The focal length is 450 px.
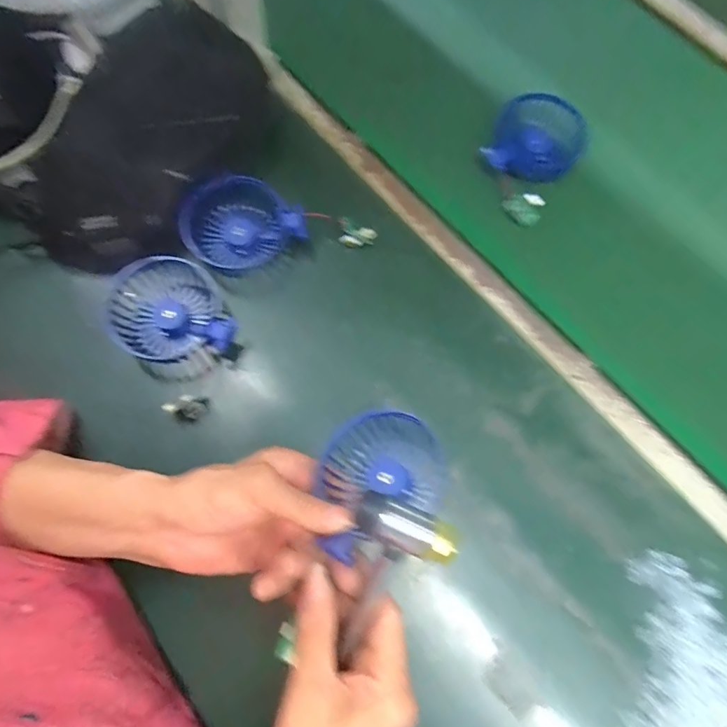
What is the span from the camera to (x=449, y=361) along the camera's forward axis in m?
0.404

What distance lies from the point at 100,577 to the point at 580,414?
1.293 feet

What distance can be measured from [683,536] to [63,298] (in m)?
0.584

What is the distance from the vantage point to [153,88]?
1.343ft

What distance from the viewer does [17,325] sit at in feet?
1.425

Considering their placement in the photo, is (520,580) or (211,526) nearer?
(211,526)

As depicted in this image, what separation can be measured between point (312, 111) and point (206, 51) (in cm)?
10.8

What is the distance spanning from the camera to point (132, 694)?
9.86 inches

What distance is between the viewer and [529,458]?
0.379 meters

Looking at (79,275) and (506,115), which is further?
(506,115)

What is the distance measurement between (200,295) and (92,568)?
231mm

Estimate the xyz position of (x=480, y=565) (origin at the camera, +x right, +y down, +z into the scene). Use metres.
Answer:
(0.092, 0.161, 0.354)

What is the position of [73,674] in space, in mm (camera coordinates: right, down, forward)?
(-156, 168, 230)

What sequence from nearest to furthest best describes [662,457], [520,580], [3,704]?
[3,704] < [520,580] < [662,457]

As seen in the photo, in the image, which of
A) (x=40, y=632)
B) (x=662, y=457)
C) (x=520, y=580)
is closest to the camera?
(x=40, y=632)

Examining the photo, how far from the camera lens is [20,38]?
423mm

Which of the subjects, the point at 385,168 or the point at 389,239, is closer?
the point at 389,239

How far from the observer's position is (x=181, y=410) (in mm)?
360

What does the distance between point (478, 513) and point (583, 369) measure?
0.165m

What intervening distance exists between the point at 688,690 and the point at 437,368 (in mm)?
297

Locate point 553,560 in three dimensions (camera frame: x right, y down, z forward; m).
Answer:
(0.151, 0.157, 0.356)

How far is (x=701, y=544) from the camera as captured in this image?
1.188 ft

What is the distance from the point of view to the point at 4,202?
40.9 centimetres
